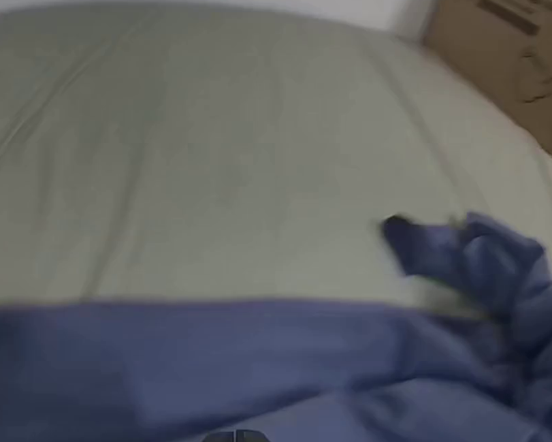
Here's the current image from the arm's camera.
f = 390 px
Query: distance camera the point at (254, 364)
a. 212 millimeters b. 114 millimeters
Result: a
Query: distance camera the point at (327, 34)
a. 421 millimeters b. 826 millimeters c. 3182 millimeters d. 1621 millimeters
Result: b
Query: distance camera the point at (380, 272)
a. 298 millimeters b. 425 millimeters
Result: a
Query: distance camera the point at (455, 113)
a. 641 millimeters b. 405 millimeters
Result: a
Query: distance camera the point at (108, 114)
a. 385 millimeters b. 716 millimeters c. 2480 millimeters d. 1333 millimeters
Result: a
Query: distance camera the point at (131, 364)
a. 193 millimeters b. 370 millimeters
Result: a
